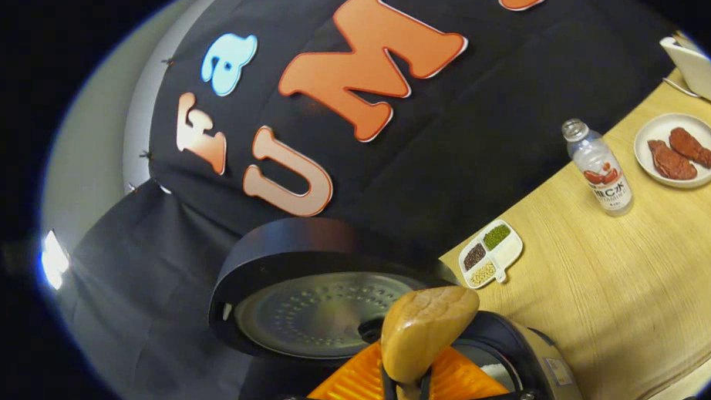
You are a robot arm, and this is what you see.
**Which is closest to the camera between the open black-lidded rice cooker seen at [308, 307] and the light wooden spoon seen at [426, 330]?**
the light wooden spoon

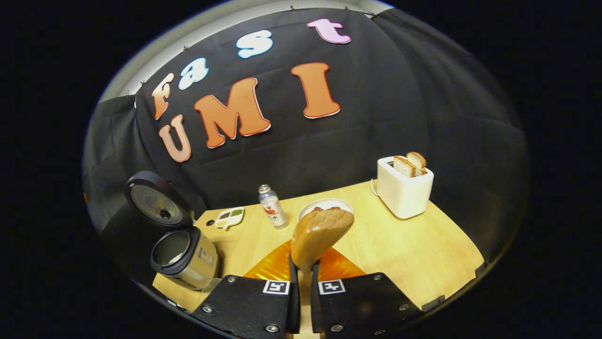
**Which is closest to the camera between the point at [423, 228] and the point at [303, 112]?**
the point at [423, 228]

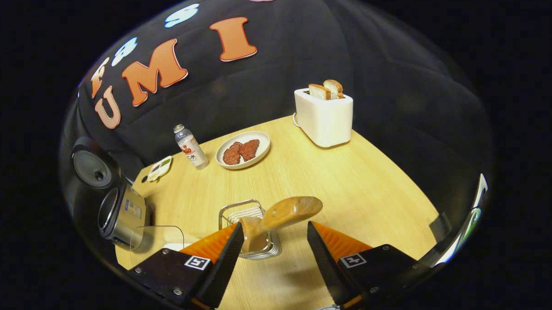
**Which is closest to the camera between the point at [341, 126] and the point at [293, 149]?**
the point at [341, 126]

